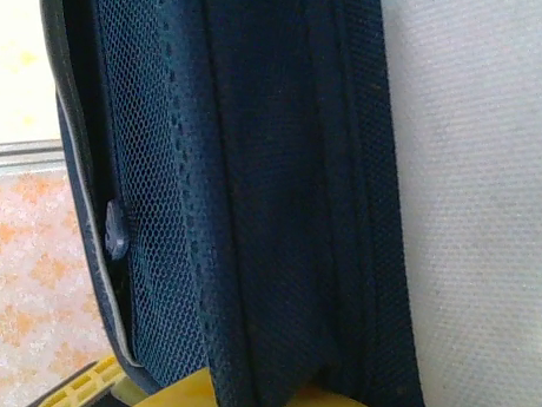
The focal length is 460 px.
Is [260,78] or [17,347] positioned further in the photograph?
[17,347]

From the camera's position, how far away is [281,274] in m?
0.073

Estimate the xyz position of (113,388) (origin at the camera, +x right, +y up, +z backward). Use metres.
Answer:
(-0.058, -0.068, -0.164)

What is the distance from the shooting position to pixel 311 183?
3.21 inches

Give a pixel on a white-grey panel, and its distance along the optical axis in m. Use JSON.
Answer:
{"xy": [513, 237], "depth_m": 0.066}

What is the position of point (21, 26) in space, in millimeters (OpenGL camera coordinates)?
(-283, 201, -519)

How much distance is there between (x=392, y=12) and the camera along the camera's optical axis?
80mm

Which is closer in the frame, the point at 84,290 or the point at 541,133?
the point at 541,133

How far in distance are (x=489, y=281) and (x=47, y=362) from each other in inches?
27.72

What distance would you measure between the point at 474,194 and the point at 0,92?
679mm

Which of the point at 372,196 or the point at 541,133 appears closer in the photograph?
the point at 541,133

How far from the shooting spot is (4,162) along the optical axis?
0.709 m

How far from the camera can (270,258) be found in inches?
2.81

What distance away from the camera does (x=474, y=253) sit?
0.230 feet

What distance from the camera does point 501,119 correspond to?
0.066m

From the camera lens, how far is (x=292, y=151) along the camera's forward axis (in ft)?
0.259

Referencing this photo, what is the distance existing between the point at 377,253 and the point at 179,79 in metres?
0.046

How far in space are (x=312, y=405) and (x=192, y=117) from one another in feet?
0.162
